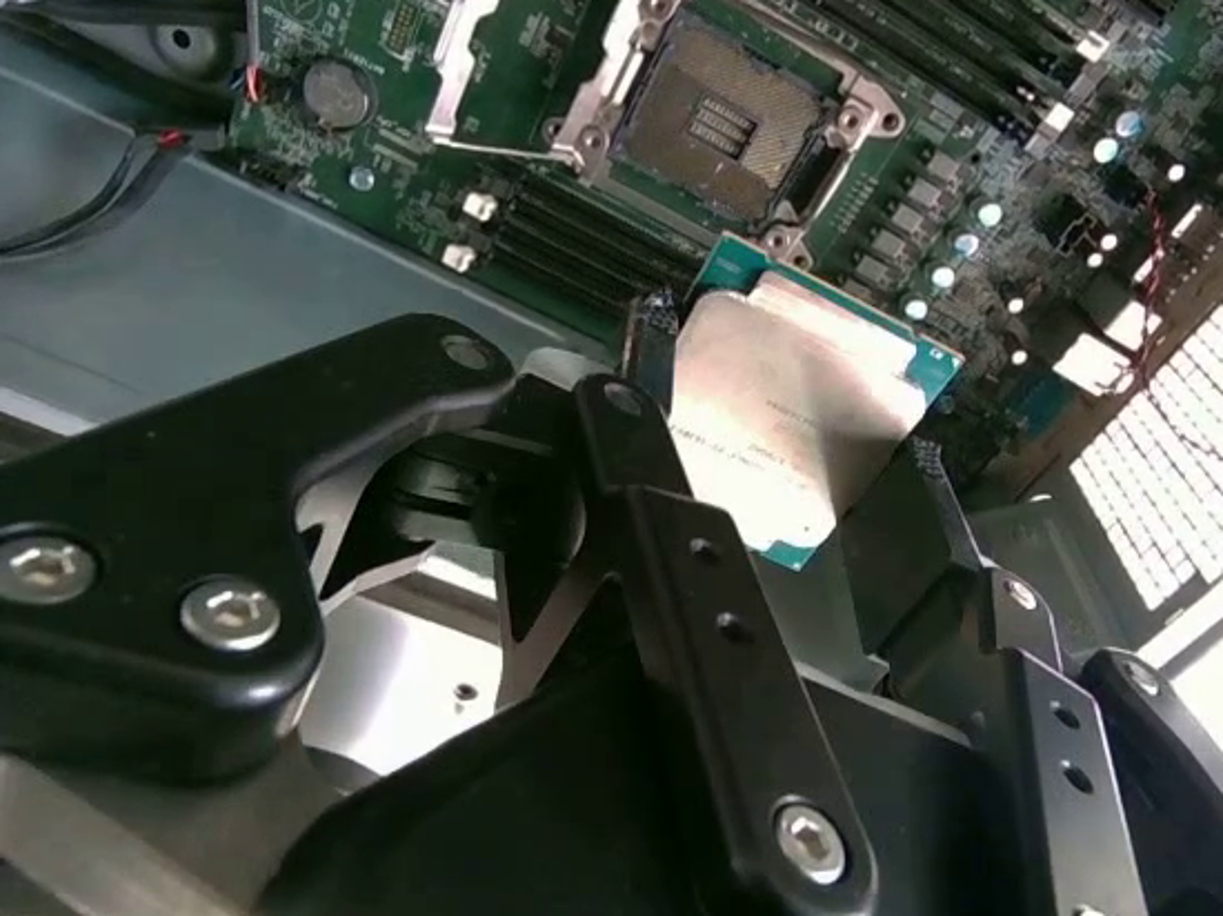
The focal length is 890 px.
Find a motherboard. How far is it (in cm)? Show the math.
Position in the image: (950, 123)
Edges: (247, 172), (1212, 172)
Size in the image = 1212 - 247 = 965 px
Physical size ~ 32.4 cm
Depth = focal length * physical size / size in the image = 890 * 32.4 / 965 = 29.9 cm
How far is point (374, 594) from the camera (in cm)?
20.2
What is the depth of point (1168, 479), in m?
0.273
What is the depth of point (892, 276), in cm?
31.7
